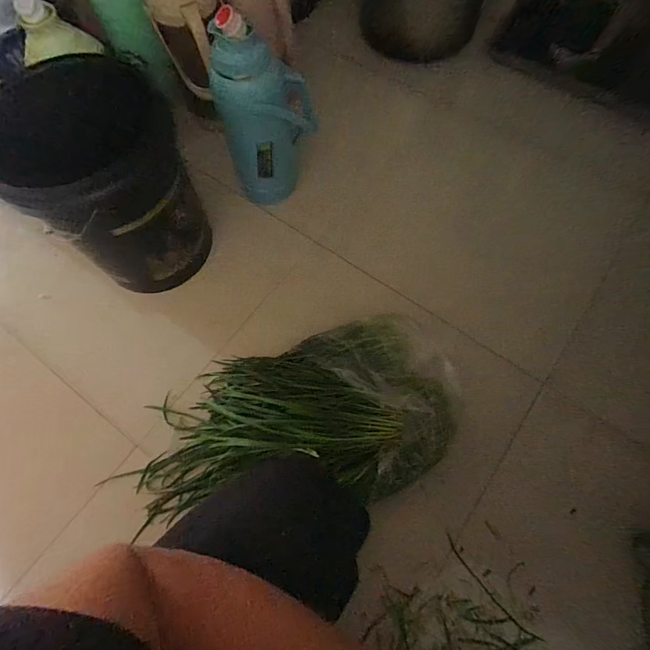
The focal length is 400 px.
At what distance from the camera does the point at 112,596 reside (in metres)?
0.214

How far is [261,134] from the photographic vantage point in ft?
2.859

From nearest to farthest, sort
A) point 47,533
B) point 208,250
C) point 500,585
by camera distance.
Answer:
1. point 500,585
2. point 47,533
3. point 208,250

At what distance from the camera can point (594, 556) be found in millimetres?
756

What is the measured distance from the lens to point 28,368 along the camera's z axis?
2.931ft

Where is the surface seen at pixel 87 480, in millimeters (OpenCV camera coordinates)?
(-479, 314, 803)

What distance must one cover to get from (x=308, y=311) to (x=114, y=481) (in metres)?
0.525

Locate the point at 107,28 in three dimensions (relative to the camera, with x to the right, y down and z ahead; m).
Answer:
(-0.527, -0.718, 0.962)

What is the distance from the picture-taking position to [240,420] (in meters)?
0.768

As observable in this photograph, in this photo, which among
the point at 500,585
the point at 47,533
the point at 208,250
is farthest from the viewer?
the point at 208,250

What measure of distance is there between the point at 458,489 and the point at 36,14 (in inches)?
47.08

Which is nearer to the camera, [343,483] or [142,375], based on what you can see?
[343,483]

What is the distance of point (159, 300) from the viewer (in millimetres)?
926

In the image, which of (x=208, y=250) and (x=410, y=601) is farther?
(x=208, y=250)

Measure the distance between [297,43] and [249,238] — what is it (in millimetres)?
856

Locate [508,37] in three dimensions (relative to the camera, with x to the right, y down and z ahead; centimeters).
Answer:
(56.8, -88.8, 122.7)

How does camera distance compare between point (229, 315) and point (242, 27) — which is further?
point (229, 315)

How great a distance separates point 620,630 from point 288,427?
700 mm

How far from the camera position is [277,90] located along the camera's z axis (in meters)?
0.800

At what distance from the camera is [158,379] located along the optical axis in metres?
0.865

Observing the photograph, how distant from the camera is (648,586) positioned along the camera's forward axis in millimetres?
640

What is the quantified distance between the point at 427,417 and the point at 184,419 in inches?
19.24

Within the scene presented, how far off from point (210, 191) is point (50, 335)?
0.520 metres
